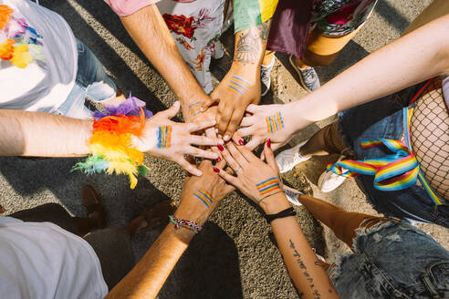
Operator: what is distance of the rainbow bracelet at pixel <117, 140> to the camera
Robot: Approximately 0.687 metres.
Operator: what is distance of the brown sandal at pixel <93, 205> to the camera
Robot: Approximately 1.027 metres.
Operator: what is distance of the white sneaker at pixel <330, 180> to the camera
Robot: Approximately 1.000 metres.
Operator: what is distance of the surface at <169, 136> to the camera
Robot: Approximately 0.747 metres.
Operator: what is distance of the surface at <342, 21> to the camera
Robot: Approximately 0.780 metres.
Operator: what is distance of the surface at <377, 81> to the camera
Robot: Approximately 0.598 metres.
